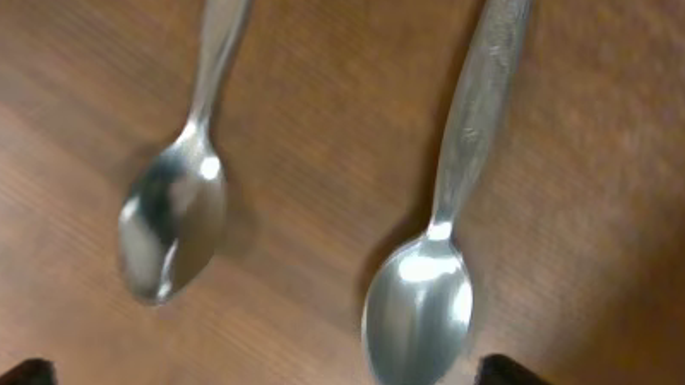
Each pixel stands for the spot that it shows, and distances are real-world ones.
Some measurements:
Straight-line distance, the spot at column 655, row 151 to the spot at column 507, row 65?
about 0.042 m
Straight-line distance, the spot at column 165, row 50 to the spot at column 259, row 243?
about 0.056 m
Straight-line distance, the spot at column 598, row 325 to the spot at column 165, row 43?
about 0.136 m
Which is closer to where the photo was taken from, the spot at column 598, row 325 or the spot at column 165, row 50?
the spot at column 165, row 50
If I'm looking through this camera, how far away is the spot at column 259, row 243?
about 0.150 m
